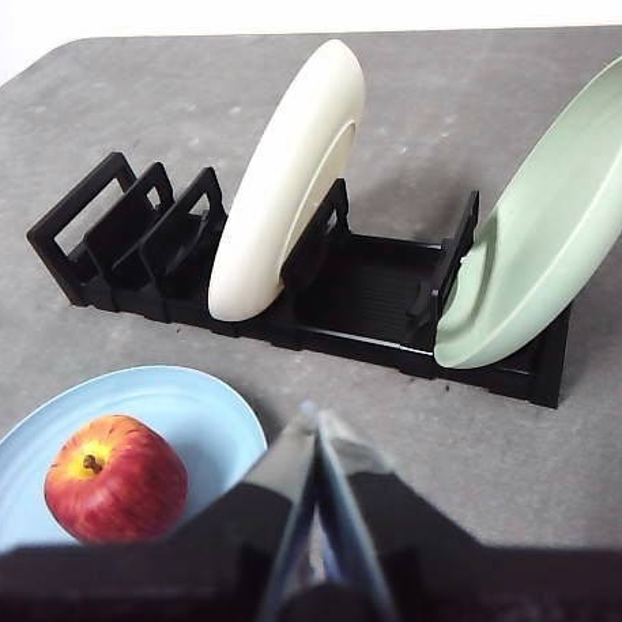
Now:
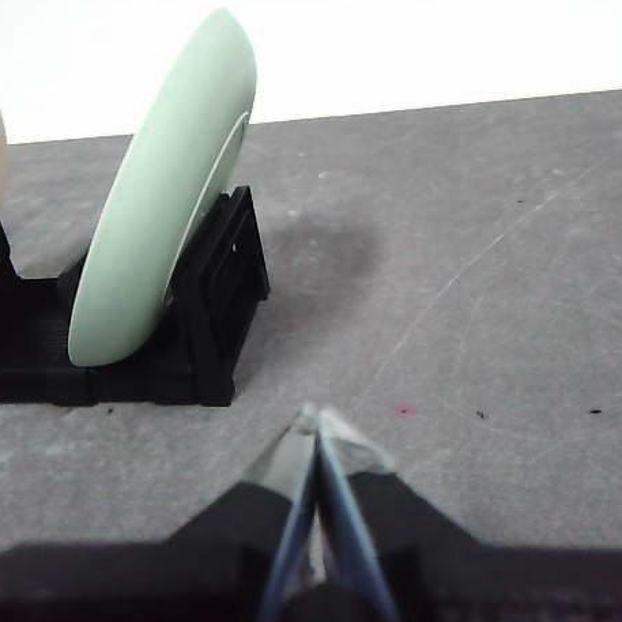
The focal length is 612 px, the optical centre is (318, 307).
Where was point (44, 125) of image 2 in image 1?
[323, 16]
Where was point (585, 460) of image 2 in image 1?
out of view
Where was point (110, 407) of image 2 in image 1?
[447, 385]
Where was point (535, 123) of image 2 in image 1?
out of view
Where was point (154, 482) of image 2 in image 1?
[498, 472]
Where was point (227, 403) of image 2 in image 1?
[555, 405]
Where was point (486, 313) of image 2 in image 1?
out of view
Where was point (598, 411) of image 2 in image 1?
out of view
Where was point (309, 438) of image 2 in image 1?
on the gripper
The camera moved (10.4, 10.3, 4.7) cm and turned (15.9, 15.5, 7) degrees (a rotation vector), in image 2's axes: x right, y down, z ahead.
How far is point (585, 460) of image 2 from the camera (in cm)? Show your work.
In image 1: out of view, so can't triangulate
Depth by eye ≈ 27.0 cm
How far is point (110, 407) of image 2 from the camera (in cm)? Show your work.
In image 1: (447, 385)
Lens distortion: small
Corrected for the turn = (447, 385) rotated by (-15.9, -15.5, -7) degrees = (302, 558)
Shift in x = 302 - 110 = 192 px
Pixels from centre = 302 - 318 = -16 px
Depth = (focal length · move right - pixels from centre · move ahead) / shift = (612 · 10.4 - (-16) · 4.7) / 192 = (6364.8 - (-75.2)) / 192 = 6440 / 192 = 33.5 cm
